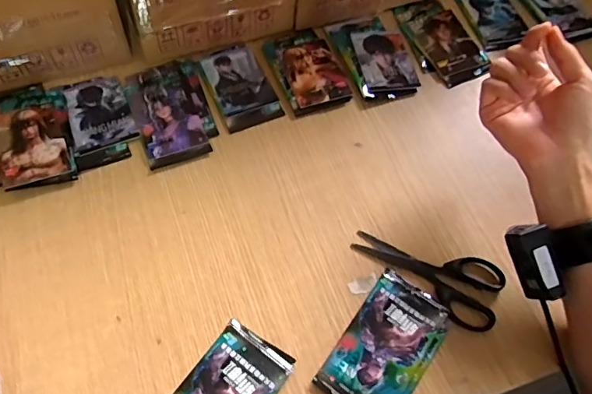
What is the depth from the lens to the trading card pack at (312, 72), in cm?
59.4
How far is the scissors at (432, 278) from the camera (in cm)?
48.0
